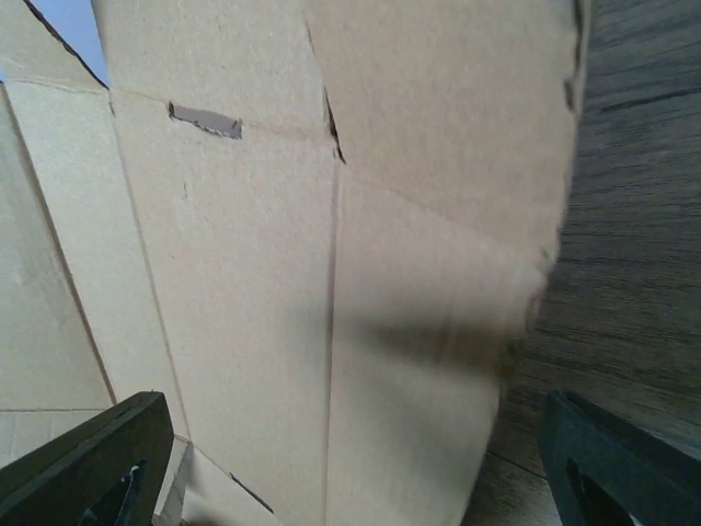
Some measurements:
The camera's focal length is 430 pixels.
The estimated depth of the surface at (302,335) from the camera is 5.1 inches.
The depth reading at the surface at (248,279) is 5.2 inches.
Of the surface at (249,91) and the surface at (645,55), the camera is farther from the surface at (645,55).
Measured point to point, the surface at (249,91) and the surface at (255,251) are 1.7 inches apart.
